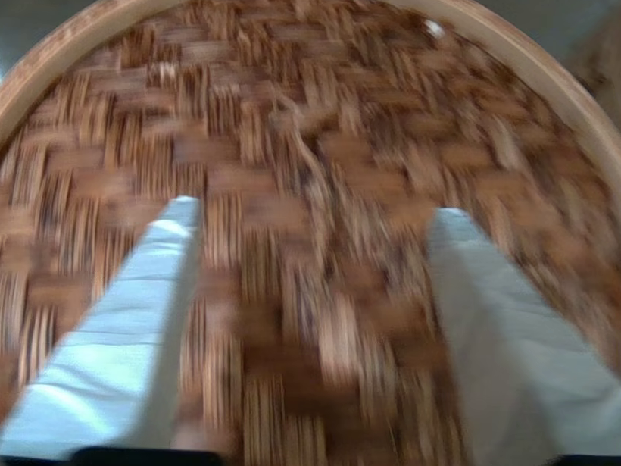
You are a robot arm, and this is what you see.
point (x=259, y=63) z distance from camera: 217 mm.
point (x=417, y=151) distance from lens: 205 mm.
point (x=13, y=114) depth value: 197 mm.
